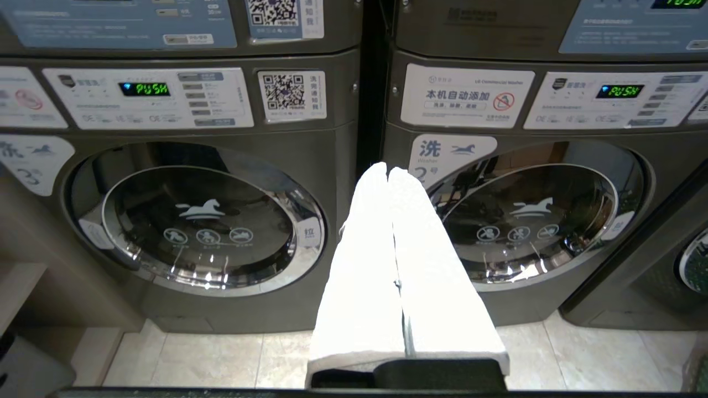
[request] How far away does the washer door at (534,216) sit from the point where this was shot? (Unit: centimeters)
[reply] Estimated at 82.1 centimeters.
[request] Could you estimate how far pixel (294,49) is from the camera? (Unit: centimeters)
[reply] It's roughly 50.4 centimeters from the lens.
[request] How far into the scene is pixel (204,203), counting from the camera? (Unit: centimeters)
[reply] Depth: 75.3 centimeters.
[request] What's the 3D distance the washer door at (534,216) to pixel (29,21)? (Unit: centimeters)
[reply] I get 93.0 centimeters.
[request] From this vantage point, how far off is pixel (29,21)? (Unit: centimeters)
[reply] Depth: 45.2 centimeters.
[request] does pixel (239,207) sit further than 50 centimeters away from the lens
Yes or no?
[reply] Yes.
